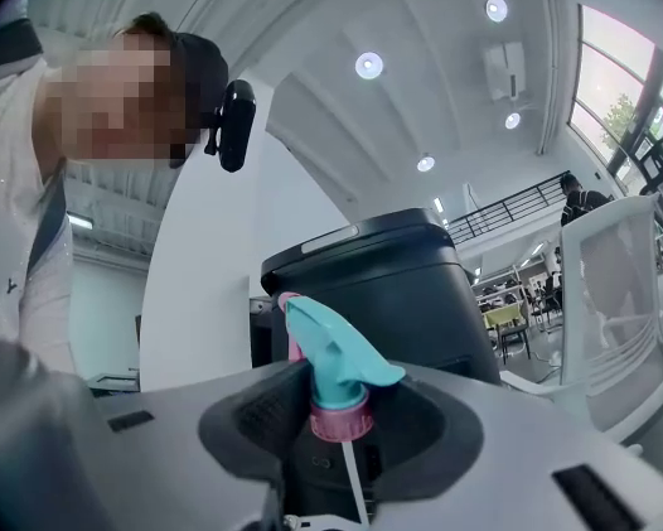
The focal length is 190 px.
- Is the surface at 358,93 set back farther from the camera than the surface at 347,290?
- yes
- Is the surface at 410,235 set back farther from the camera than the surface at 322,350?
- yes
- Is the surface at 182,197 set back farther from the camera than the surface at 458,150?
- no
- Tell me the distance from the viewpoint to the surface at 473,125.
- 347.8 cm
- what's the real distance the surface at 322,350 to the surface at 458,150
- 623.8 cm
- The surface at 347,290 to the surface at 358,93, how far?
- 493.8 cm
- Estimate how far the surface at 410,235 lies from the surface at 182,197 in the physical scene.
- 55.9 cm
